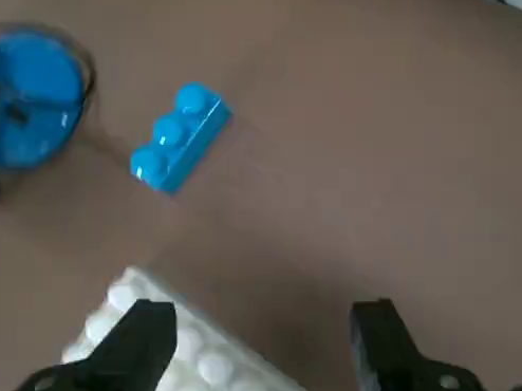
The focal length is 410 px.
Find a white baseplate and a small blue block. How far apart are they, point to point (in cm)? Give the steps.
White baseplate: at (217, 385), depth: about 31.7 cm
Small blue block: at (184, 132), depth: about 34.1 cm
Gap in the image plane: about 20.2 cm
Depth gap = 34.1 - 31.7 = 2.4 cm
Straight-line distance = sqrt(gap in the image plane^2 + depth gap^2) = sqrt(20.2^2 + 2.4^2) = 20.3 cm
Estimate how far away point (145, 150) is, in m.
0.33
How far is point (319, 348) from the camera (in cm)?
34.5
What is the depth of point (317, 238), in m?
0.36
